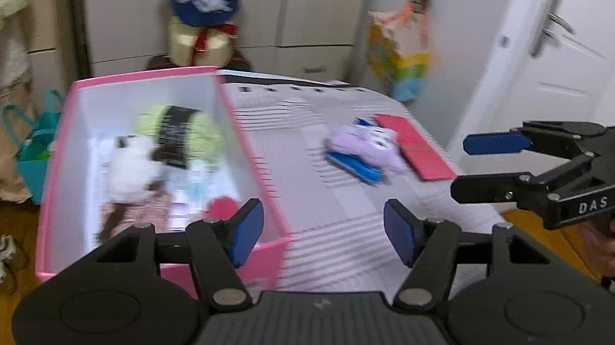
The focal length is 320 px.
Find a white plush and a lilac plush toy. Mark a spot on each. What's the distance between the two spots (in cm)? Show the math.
White plush: at (134, 169), depth ≈ 29.6 cm
Lilac plush toy: at (374, 144), depth ≈ 44.1 cm
Gap across the image ≈ 27.6 cm
Depth gap = 44.1 - 29.6 = 14.5 cm
Straight-line distance = √(gap across the image² + depth gap²) = √(27.6² + 14.5²) = 31.2 cm
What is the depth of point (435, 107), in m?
0.94
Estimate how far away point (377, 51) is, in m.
1.00
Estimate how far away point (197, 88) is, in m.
0.42
